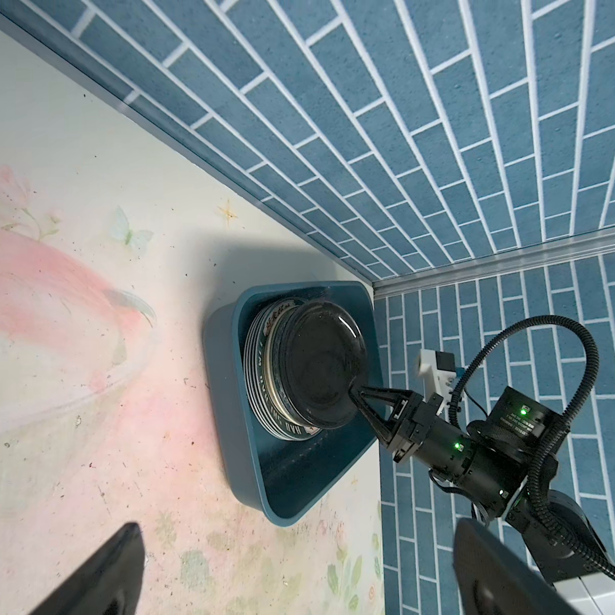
**Question:** Tool tip moves 0.7 metres along its heading. Still short of the black plate at (324, 372) afterwards?
A) Yes
B) No
**Answer:** B

**Question:** Which direction and how far sideways to align the fingertips with the black plate at (324, 372)?
A) 0.043 metres right
B) 0.043 metres left
**Answer:** A

**Question:** Moving forward 0.09 metres along where it's aimed, does the hand stay short of the dark teal plastic bin at (240, 426)?
A) Yes
B) No
**Answer:** A

